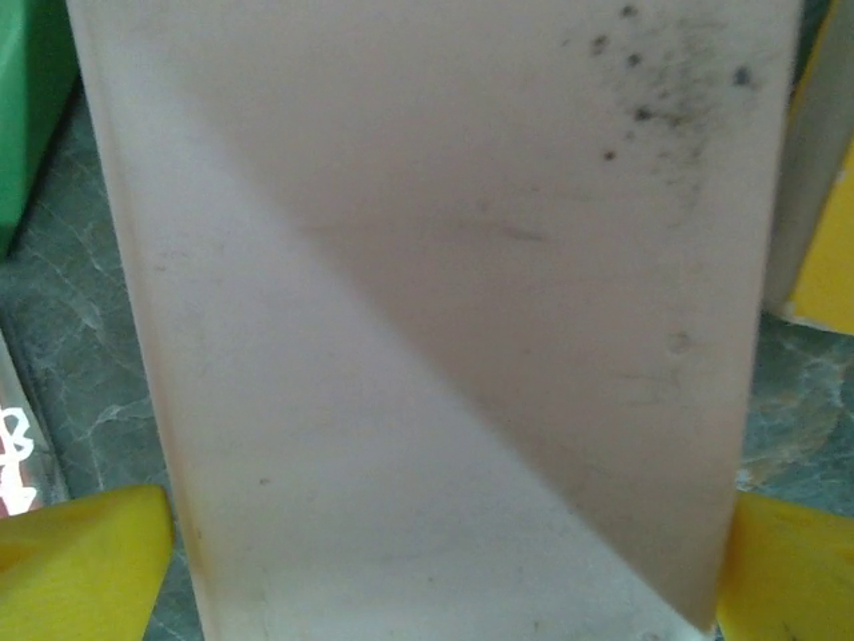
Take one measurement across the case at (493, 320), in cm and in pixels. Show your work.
Actual size ≈ 8.7 cm
Endpoints: (135, 320), (757, 320)
Size in pixels = 757 - 135 = 622 px
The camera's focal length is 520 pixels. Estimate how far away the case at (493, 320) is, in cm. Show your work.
Depth = focal length * actual size / size in pixels = 520 * 8.7 / 622 = 7.3 cm
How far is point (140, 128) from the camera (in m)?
0.07
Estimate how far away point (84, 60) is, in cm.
6.5
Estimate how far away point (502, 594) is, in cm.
8.3
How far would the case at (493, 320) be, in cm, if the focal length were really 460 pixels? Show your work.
Depth = focal length * actual size / size in pixels = 460 * 8.7 / 622 = 6.4 cm
